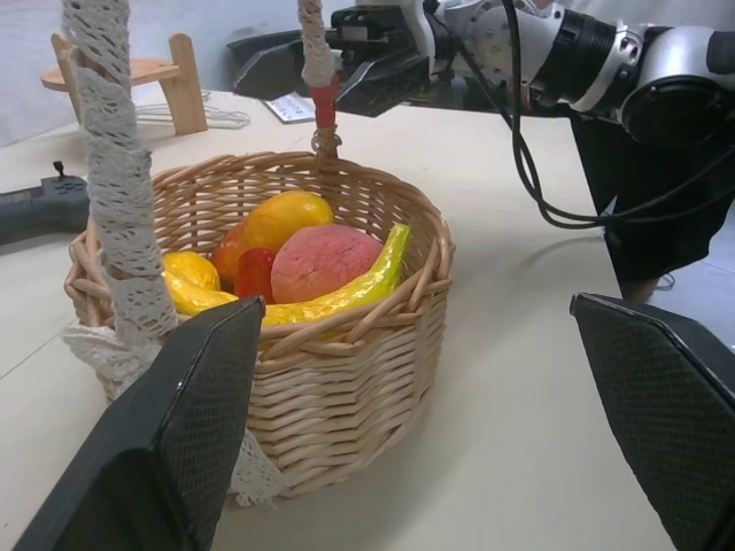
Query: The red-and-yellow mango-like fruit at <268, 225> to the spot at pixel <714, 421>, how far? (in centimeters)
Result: 25.3 centimeters.
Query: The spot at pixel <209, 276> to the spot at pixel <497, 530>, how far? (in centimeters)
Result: 21.2 centimeters.
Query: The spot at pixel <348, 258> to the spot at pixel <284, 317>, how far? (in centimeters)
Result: 5.0 centimeters.
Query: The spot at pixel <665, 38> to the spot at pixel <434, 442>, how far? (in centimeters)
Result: 31.0 centimeters.
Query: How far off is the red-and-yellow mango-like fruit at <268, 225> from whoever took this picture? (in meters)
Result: 0.283 meters.
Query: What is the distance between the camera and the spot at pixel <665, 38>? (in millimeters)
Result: 305 millimeters.
